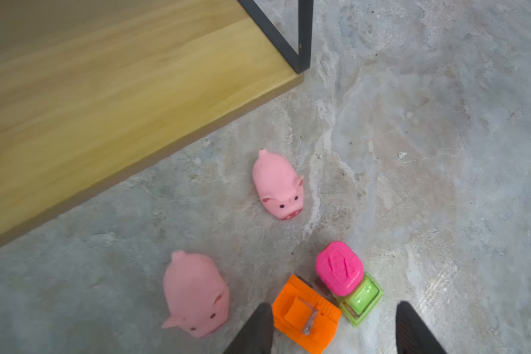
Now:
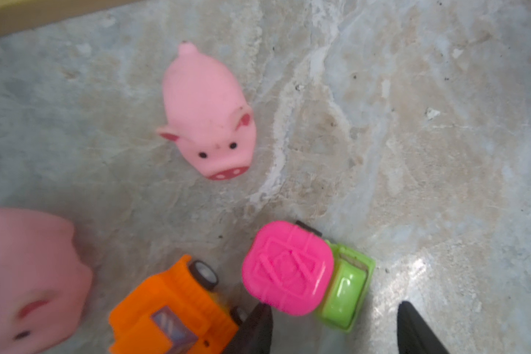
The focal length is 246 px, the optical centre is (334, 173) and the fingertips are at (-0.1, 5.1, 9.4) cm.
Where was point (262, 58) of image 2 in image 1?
[295, 144]
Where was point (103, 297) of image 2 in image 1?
[234, 300]
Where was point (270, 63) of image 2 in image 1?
[300, 146]
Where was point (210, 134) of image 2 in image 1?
[285, 194]
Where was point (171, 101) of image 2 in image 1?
[262, 181]
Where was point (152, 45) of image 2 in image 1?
[233, 151]
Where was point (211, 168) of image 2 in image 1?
[285, 213]
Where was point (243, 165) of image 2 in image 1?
[300, 208]
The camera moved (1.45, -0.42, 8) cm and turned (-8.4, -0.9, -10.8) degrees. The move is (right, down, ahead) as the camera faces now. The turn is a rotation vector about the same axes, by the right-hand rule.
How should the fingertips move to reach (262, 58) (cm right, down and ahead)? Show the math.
Same point in image 1: (295, 144)
Lens distortion: small
Without the rotation = (295, 144) rotated by (8.4, 0.9, 10.8) degrees = (308, 100)
Shift in x = 308 - 262 = 46 px
Pixels from centre = 308 - 334 = -26 px
Depth = (focal length * move right - pixels from centre * move ahead) / shift = (246 * 1.45 - (-26) * 8) / 46 = (356.7 - (-208)) / 46 = 564.7 / 46 = 12.3 cm
Right of the camera ≈ -3.6 cm
Down from the camera ≈ -5.4 cm
From the fingertips = (right, down, depth) - fingertips = (-3.6, -5.4, 12.3) - (-0.1, 5.1, 9.4) = (-3.5, -10.5, 2.9) cm
Is that point where the fingertips would close? no
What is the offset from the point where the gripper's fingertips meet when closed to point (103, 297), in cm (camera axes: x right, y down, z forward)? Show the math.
Same point in image 1: (234, 300)
Lens distortion: small
Without the rotation = (234, 300) rotated by (8.4, 0.9, 10.8) degrees = (226, 238)
Shift in x = 226 - 103 = 123 px
Pixels from centre = 226 - 334 = -108 px
Depth = (focal length * move right - pixels from centre * move ahead) / shift = (246 * 1.45 - (-108) * 8) / 123 = (356.7 - (-864)) / 123 = 1220.7 / 123 = 9.9 cm
Right of the camera ≈ -9.3 cm
Down from the camera ≈ 4.7 cm
From the fingertips = (right, down, depth) - fingertips = (-9.3, 4.7, 9.9) - (-0.1, 5.1, 9.4) = (-9.2, -0.4, 0.5) cm
Is that point where the fingertips would close? no
